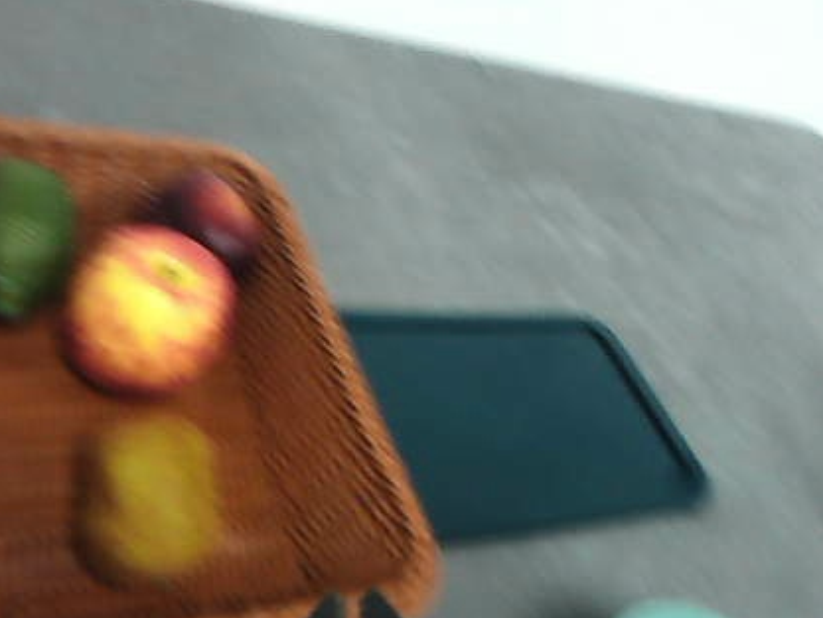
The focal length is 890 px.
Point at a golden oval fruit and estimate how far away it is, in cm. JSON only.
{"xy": [150, 500], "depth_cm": 33.8}
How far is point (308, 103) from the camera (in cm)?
69.0
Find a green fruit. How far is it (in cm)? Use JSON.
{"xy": [8, 233], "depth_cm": 39.2}
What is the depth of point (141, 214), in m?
0.458
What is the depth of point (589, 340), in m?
0.627
